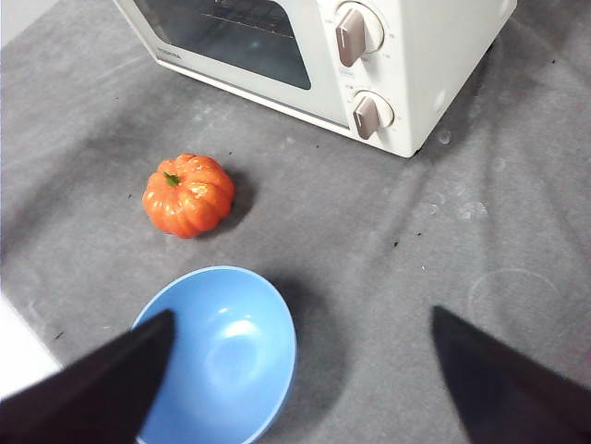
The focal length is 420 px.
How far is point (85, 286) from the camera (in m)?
0.423
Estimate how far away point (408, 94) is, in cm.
30.3
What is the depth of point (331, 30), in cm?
28.8
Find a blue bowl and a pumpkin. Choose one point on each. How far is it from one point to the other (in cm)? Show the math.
Blue bowl: at (223, 393), depth ≈ 32.9 cm
Pumpkin: at (187, 198), depth ≈ 37.7 cm
Offset across the image ≈ 16.1 cm
Depth offset = 37.7 − 32.9 = 4.8 cm
Distance = √(offset across the image² + depth offset²) = √(16.1² + 4.8²) = 16.8 cm
